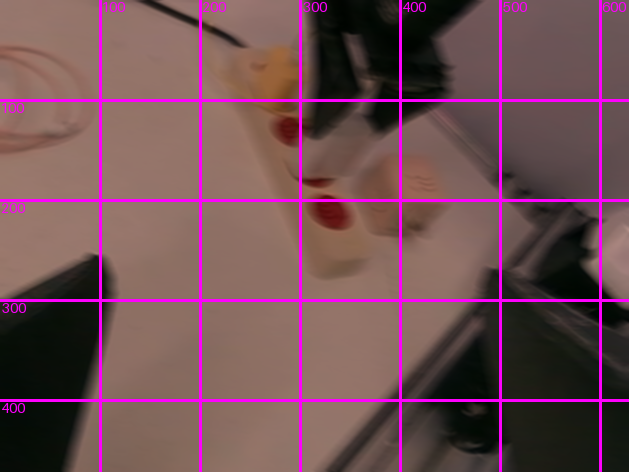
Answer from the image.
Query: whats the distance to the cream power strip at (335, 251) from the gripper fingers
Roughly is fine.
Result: 41 cm.
